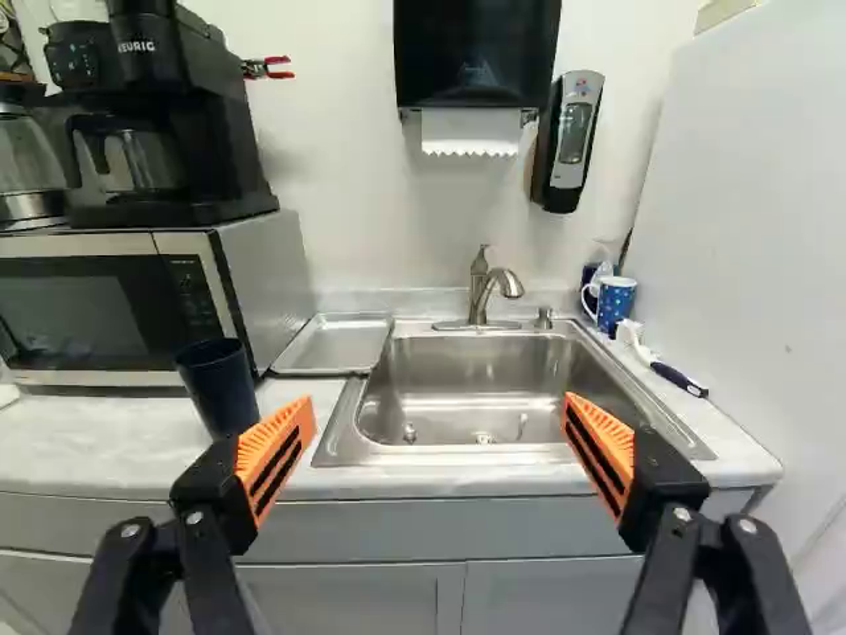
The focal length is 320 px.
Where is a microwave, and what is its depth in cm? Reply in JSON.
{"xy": [101, 307], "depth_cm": 54.2}
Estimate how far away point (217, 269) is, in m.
0.517
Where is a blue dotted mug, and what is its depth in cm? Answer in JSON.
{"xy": [617, 290], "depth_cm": 81.1}
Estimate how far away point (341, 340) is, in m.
0.838
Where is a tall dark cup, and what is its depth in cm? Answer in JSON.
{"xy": [213, 367], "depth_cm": 43.9}
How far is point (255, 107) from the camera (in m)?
0.766
